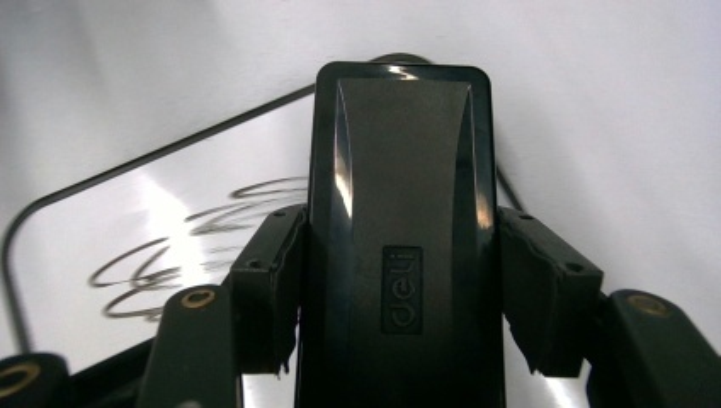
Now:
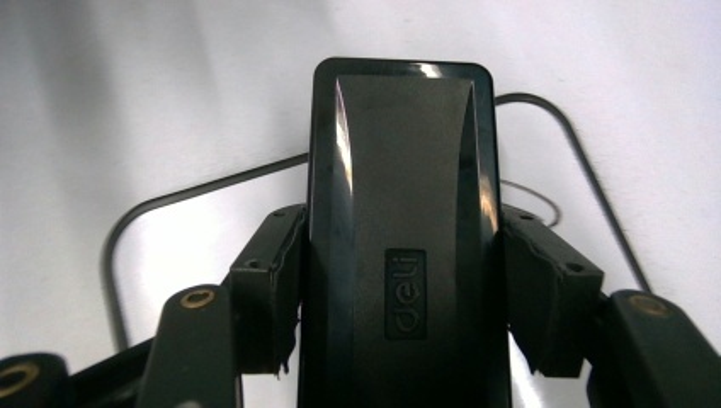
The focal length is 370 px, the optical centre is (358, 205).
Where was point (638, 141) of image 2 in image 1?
[523, 86]
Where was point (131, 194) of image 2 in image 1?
[30, 194]
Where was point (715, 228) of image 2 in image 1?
[603, 162]
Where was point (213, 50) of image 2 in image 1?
[101, 51]
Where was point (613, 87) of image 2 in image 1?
[495, 37]
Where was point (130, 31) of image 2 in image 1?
[19, 42]
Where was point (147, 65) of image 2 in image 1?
[38, 73]
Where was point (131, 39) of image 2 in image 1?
[22, 50]
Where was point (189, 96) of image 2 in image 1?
[81, 97]
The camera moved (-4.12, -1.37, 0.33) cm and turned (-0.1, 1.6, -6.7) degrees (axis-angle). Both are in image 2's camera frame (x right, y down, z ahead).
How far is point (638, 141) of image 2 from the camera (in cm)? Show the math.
Match in image 1: (523, 86)
Lens distortion: small
Corrected for the turn = (523, 86) rotated by (0.1, -1.6, 6.7) degrees = (523, 106)
Parallax in x = 523 - 638 = -115 px
Pixels from centre = 523 - 358 = 165 px
Depth = (focal length · move right - pixels from centre · move ahead) / parallax = (370 · (-4.12) - 165 · 0.33) / (-115) = (-1524.4 - 54.45) / (-115) = -1578.85 / (-115) = 13.7 cm
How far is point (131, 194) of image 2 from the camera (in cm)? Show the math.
Match in image 1: (30, 194)
Lens distortion: small
Corrected for the turn = (30, 194) rotated by (0.1, -1.6, 6.7) degrees = (15, 153)
Parallax in x = 15 - 131 = -116 px
Pixels from centre = 15 - 358 = -343 px
Depth = (focal length · move right - pixels from centre · move ahead) / parallax = (370 · (-4.12) - (-343) · 0.33) / (-116) = (-1524.4 - (-113.19)) / (-116) = -1411.21 / (-116) = 12.2 cm
